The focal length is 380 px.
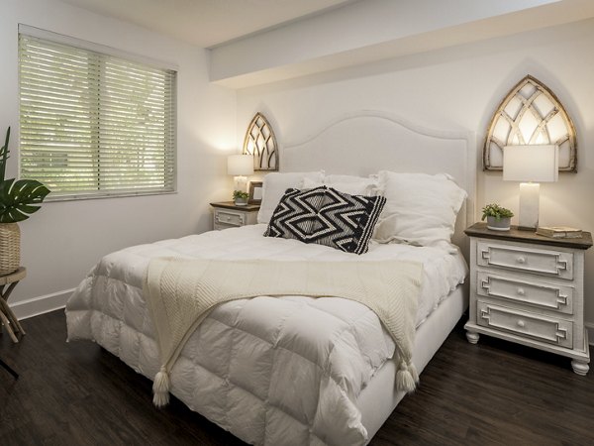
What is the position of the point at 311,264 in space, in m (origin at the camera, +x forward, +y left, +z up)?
(2.04, -0.08, -0.22)

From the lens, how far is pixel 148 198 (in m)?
3.77

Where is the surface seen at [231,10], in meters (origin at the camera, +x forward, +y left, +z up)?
(3.14, 0.55, 1.77)

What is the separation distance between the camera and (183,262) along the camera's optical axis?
6.68ft

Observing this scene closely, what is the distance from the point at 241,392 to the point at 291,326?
1.24 feet

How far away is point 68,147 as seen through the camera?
10.4ft

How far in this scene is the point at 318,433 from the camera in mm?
1284

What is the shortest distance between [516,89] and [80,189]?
11.7 ft

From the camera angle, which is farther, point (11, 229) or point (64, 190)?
point (64, 190)

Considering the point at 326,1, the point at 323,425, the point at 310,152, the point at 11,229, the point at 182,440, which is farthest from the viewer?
the point at 310,152

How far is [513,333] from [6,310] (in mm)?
3351

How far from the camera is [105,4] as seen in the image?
10.1 ft

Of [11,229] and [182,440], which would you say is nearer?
[182,440]

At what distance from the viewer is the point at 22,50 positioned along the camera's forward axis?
2.86m

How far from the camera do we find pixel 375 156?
11.1 feet

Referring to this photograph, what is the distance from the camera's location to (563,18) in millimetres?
2426

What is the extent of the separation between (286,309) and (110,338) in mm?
1264

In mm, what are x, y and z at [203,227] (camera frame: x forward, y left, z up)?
(4340, 1077, -51)

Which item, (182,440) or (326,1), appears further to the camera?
(326,1)

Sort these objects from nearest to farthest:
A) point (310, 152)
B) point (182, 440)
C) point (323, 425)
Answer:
point (323, 425), point (182, 440), point (310, 152)

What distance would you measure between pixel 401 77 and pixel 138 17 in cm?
236

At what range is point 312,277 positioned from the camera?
1812mm

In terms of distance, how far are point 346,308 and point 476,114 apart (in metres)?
2.17
